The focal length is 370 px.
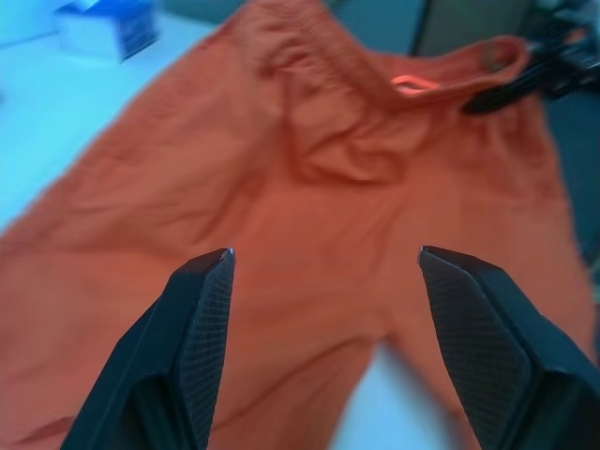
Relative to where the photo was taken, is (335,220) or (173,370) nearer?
(173,370)

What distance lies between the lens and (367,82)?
0.893 ft

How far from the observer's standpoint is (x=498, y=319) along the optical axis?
66 millimetres

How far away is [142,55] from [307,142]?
475mm

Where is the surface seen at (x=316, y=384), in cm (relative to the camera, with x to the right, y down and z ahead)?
(0.9, 8.6, 19.9)

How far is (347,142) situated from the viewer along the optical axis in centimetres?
29.5

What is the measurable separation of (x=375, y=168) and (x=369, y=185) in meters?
0.017

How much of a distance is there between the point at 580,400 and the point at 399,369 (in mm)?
171

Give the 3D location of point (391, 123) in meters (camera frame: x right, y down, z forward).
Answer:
(0.075, -0.084, 0.302)

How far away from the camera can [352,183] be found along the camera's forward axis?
31.1cm

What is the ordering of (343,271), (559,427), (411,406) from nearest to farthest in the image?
(559,427), (411,406), (343,271)

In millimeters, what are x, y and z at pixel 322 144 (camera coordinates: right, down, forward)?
(18, -63, 289)

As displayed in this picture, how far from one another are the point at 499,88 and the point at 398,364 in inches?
8.71

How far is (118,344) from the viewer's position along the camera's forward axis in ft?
0.215

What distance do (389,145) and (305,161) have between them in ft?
0.233

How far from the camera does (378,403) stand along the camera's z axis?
0.657ft

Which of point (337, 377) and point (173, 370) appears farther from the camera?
point (337, 377)

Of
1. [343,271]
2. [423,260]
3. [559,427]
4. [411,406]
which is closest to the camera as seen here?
[559,427]

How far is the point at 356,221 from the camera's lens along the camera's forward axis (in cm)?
30.3

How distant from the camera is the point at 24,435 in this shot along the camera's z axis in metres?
0.167

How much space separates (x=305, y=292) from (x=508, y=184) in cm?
21.2

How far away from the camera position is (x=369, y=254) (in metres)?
0.283

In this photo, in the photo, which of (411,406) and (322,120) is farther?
(322,120)
